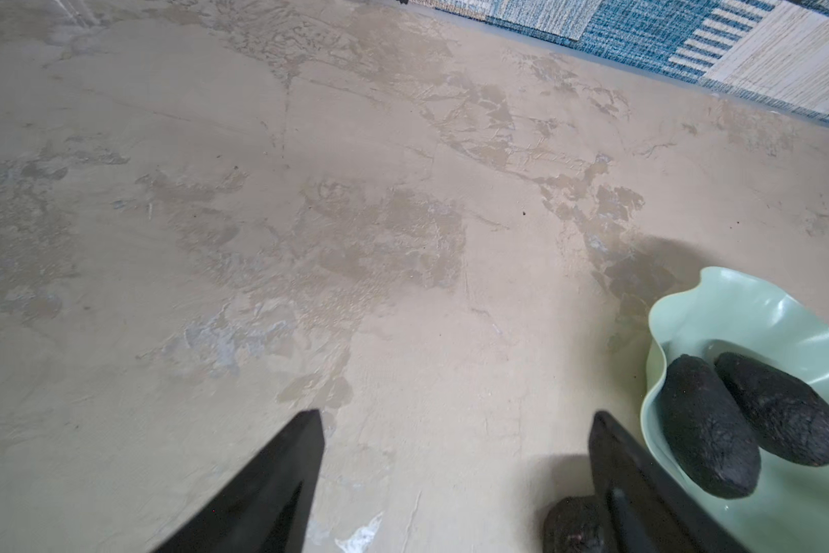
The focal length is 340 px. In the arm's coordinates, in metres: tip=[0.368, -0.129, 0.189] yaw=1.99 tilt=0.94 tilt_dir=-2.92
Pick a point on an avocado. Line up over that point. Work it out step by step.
Avocado: pixel (797, 426)
Going straight down, the gripper lands at: (387, 421)
Gap right in the image: about 0.311 m
Gap up in the image: about -0.007 m
Image right, in the arm's axes = (cos(yaw), sin(yaw)) = (cos(1.99), sin(1.99)) = (-0.407, 0.913)
Image up, in the arm's axes = (-sin(yaw), cos(yaw)) = (-0.913, -0.407)
Move = gap right * image right + gap up * image up = 0.311 * (-0.407, 0.913) + (-0.007) * (-0.913, -0.407) = (-0.120, 0.287) m
Target = tip + move = (0.368, -0.129) + (-0.120, 0.287) = (0.248, 0.158) m
Length of the move = sqrt((-0.120)^2 + 0.287^2) = 0.311 m
Lined up to begin with (within 0.02 m)? 0.311 >= 0.02, so no
